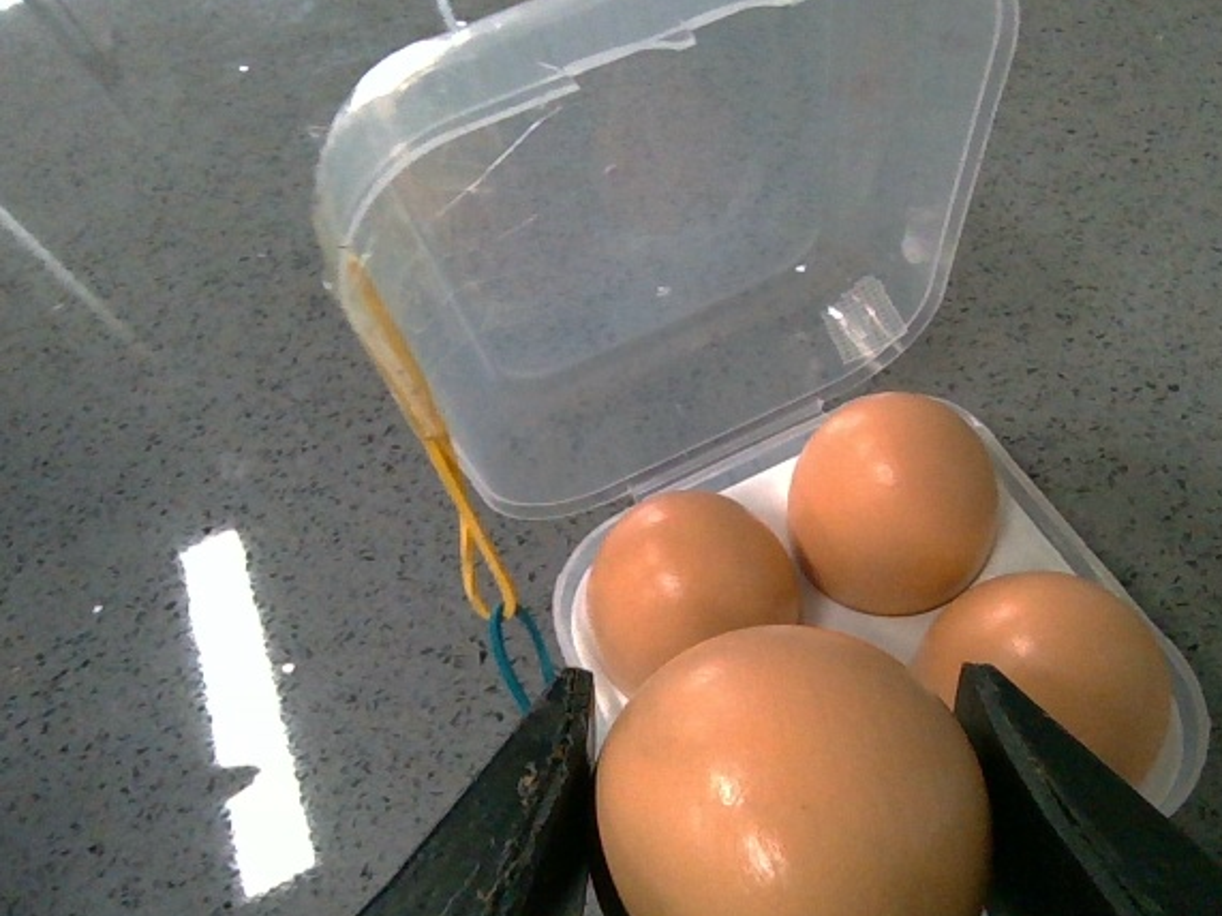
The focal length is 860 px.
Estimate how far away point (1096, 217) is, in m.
0.265
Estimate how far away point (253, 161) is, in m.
0.350
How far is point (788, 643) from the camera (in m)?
0.088
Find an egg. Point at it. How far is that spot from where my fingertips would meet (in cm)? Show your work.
Where the fingertips would meet: pixel (753, 697), depth ≈ 10.0 cm
Egg: pixel (792, 803), depth ≈ 7.5 cm
Forward = object depth − fingertip depth = 7.5 − 10.0 = -2.5 cm
Right of the fingertips ≈ 0.2 cm
Down from the fingertips ≈ 0.4 cm
Straight-line distance = √(forward² + right² + down²) = √((-2.5)² + 0.2² + 0.4²) = 2.5 cm
